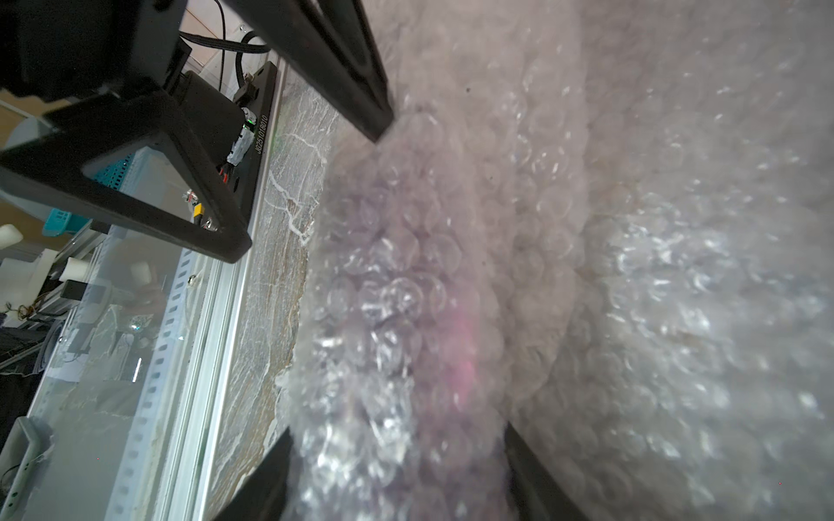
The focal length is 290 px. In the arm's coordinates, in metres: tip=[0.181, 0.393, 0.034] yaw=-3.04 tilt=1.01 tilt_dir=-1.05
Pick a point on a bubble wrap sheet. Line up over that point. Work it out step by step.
Bubble wrap sheet: at (647, 348)
Going straight down, the gripper lands at: (433, 419)
Gap right in the picture ≈ 0.070 m
Gap up in the picture ≈ 0.020 m
Picture right, in the arm's axes = (cos(yaw), sin(yaw)) = (cos(-3.04), sin(-3.04)) = (-0.995, -0.101)
Picture up, in the arm's axes = (-sin(yaw), cos(yaw)) = (0.101, -0.995)
Move = gap right × picture right + gap up × picture up = 0.070 × (-0.995, -0.101) + 0.020 × (0.101, -0.995) = (-0.068, -0.027) m
New position = tip + move = (0.181, 0.393) + (-0.068, -0.027) = (0.113, 0.366) m
Length of the move = √((-0.068)² + (-0.027)²) = 0.073 m
Lined up before moving (within 0.02 m)? 0.073 ≥ 0.02, so no
